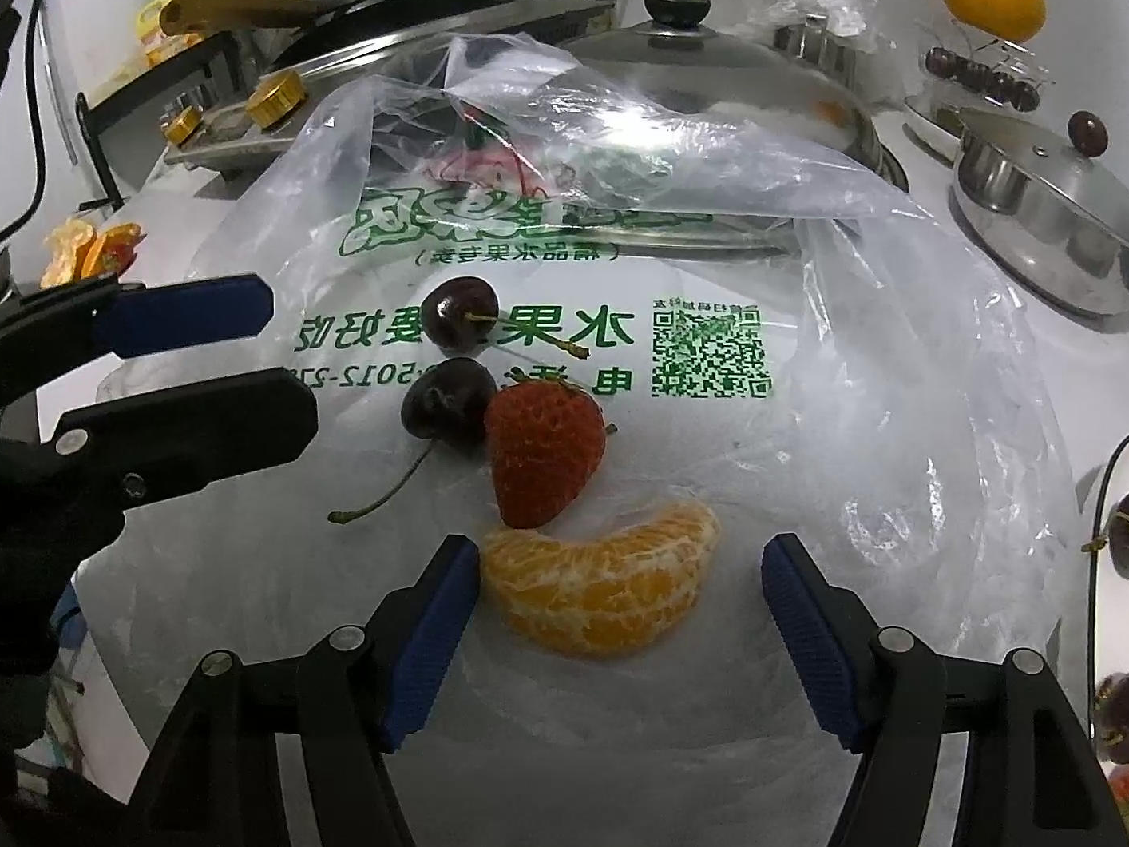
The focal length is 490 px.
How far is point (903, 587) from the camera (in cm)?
9.7
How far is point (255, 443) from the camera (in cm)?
7.2
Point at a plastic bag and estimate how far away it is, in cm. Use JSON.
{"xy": [869, 411], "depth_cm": 13.3}
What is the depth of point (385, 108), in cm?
16.9
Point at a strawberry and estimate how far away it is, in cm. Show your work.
Location: (545, 429)
Edges: (539, 379), (557, 515)
Size in the image = √((557 − 539)² + (515 − 379)²) = 137 px
True size ≈ 3.5 cm
Depth = focal length × true size / size in the image = 490 × 3.5 / 137 = 12.5 cm
